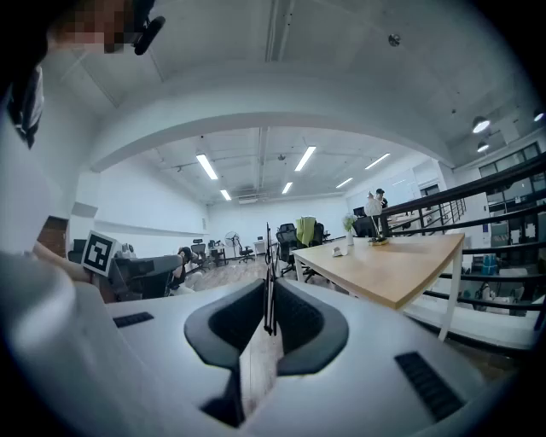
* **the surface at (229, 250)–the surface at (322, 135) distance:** 6.03 m
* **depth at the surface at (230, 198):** 5.79 m
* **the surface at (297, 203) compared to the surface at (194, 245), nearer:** The surface at (194, 245)
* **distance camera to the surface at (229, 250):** 5.85 m
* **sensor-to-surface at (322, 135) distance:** 3.50 m
